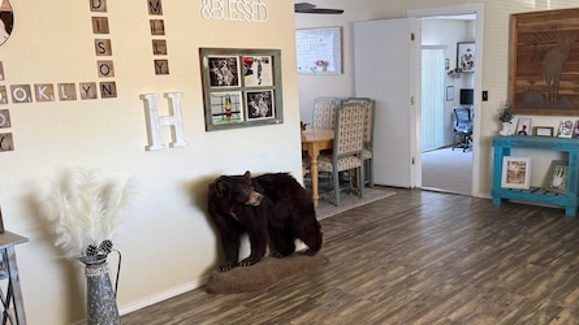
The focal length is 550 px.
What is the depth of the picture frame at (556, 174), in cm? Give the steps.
Edge pixels: (555, 159), (555, 193)
Physical size ≈ 35.0 cm
Apparent size = 193 - 159 = 34 px
Distance from the camera = focal length * physical size / apparent size = 550 * 35.0 / 34 = 566.2 cm
